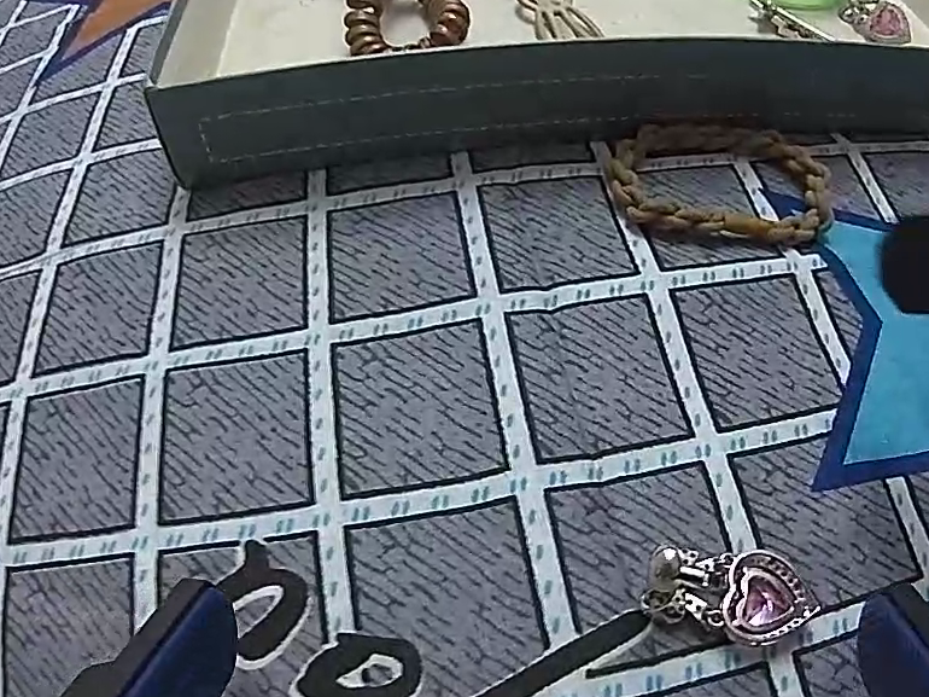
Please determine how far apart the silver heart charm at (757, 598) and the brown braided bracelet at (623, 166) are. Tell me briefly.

Around 0.115 meters, point to point.

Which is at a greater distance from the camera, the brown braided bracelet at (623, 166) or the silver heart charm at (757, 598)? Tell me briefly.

Farther: the brown braided bracelet

